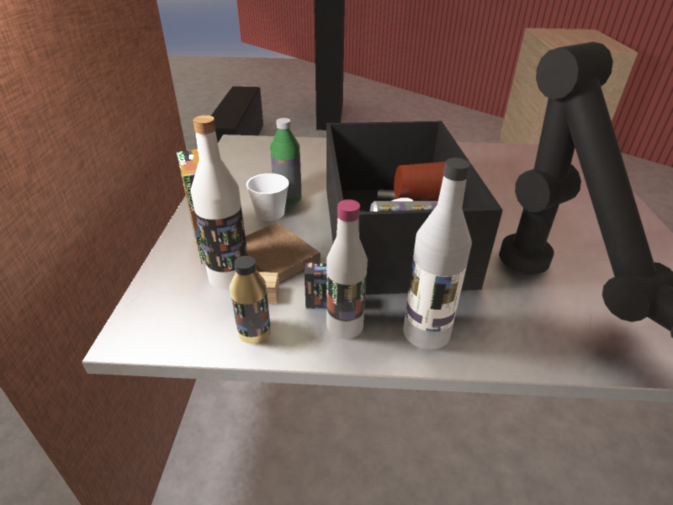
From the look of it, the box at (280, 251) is 889mm from the camera.
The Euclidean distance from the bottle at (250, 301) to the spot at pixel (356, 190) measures 525mm.
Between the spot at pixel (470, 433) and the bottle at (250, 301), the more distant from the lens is the spot at pixel (470, 433).
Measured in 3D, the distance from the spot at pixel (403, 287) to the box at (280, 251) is 245mm.
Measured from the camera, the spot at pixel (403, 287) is 820mm away.
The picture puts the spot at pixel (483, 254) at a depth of 789mm.
